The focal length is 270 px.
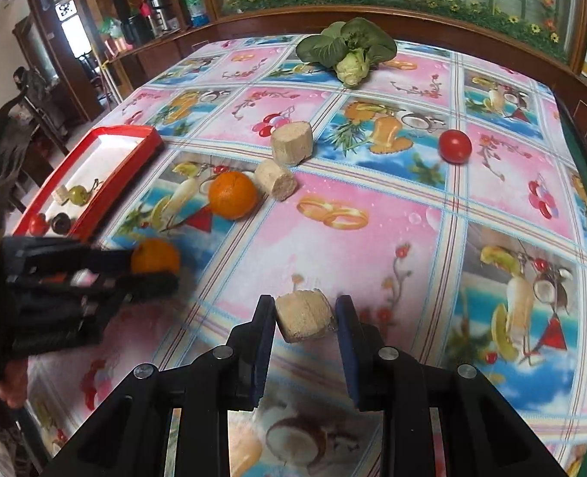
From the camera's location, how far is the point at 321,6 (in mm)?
807

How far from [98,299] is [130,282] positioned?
2.4 centimetres

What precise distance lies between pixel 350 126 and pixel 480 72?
10.36 inches

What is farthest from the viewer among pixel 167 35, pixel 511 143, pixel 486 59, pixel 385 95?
pixel 167 35

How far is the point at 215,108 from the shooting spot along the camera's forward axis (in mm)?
309

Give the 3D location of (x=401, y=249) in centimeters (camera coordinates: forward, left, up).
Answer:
(16.3, -7.0, -0.7)

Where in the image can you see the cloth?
(391, 239)

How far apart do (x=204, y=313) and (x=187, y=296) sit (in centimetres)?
2.0

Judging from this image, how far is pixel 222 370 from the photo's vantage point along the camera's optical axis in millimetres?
69

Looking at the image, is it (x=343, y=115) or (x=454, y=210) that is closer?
(x=454, y=210)

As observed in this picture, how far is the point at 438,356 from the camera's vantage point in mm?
123

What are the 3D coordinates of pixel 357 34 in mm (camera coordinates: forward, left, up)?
(257, -79, 260)

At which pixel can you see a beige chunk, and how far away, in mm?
[304,319], 99 mm

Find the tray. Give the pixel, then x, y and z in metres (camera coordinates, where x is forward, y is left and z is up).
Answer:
(132, 162), at (0.234, 0.170, 0.079)

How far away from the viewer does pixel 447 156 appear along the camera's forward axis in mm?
193

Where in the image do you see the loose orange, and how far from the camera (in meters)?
(233, 195), 0.175 meters

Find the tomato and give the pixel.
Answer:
[455, 145]

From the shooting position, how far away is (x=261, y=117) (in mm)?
273

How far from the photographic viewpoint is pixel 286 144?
19.8cm

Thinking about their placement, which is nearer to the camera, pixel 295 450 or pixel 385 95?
pixel 295 450

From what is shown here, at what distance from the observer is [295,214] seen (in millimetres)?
191

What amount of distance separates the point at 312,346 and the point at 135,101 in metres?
0.52
